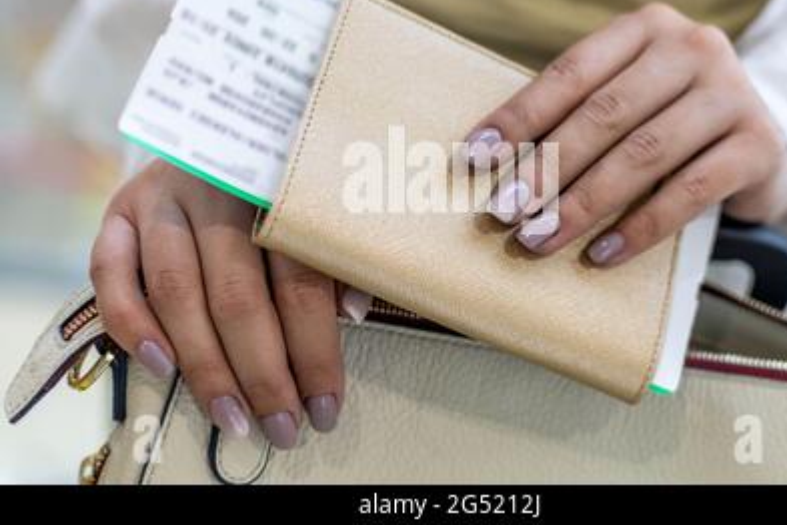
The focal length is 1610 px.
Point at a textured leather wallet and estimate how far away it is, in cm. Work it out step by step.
Position in the image: (453, 245)
Edges: (321, 77), (637, 397)
Size in pixels = sqrt((637 - 321)^2 + (397 - 77)^2) = 450 px
True size: about 15.7 cm
Depth = focal length * true size / size in pixels = 1610 * 15.7 / 450 = 56.2 cm
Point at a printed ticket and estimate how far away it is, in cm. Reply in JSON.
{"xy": [233, 71], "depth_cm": 54.5}
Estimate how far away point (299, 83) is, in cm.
55.8
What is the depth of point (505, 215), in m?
0.555
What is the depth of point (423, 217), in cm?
55.3
